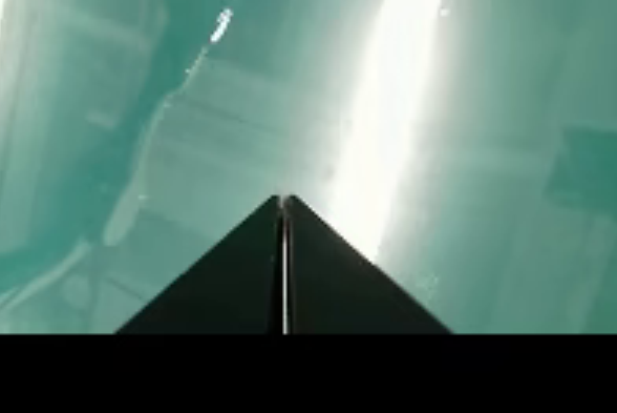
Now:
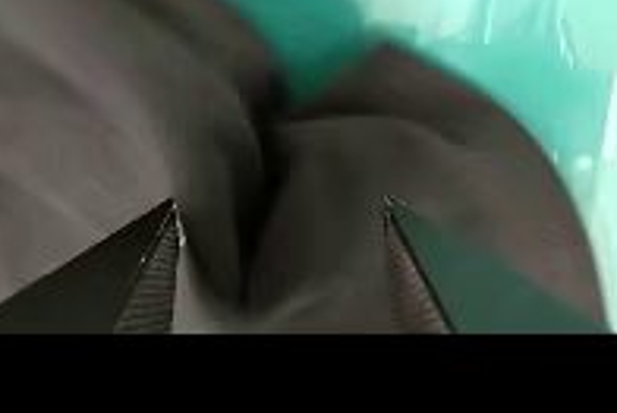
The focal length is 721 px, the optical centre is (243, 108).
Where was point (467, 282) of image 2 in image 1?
on the gripper
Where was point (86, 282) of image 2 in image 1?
on the gripper
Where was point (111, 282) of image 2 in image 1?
on the gripper
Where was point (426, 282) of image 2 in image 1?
on the gripper
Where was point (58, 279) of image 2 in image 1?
on the gripper
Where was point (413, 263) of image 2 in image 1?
on the gripper
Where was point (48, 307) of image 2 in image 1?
on the gripper
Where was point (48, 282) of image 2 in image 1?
on the gripper
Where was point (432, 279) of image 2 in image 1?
on the gripper
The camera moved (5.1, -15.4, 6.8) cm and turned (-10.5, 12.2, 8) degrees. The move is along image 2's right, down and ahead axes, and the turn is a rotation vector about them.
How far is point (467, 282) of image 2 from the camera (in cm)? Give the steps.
Same point in image 1: it moves with the camera, so can't triangulate
Depth by eye ~ 12.0 cm
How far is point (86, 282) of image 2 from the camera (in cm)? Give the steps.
Same point in image 1: it moves with the camera, so can't triangulate
Depth by eye ~ 11.9 cm
